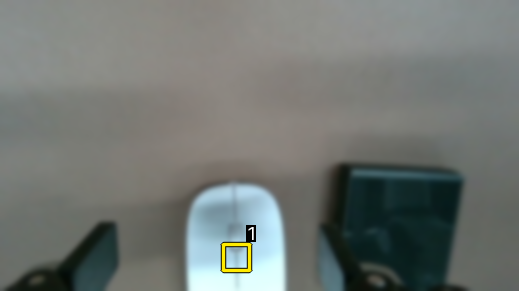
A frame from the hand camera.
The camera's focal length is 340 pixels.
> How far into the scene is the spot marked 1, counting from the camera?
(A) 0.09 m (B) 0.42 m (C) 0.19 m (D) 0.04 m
(C) 0.19 m
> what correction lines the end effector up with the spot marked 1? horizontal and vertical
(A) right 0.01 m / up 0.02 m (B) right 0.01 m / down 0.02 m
(B) right 0.01 m / down 0.02 m
